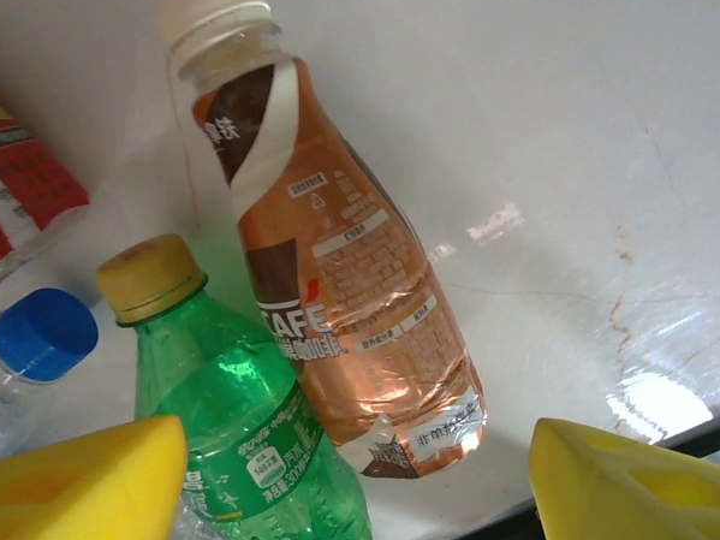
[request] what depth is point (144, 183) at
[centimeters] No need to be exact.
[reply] Roughly 17 cm.
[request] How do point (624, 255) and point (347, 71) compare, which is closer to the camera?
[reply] Point (347, 71) is nearer.
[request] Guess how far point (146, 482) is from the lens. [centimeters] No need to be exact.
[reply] It's 8 cm away.
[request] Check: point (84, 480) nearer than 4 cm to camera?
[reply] no
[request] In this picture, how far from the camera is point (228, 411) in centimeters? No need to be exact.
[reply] About 15 cm from the camera.
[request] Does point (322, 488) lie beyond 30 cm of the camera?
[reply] no
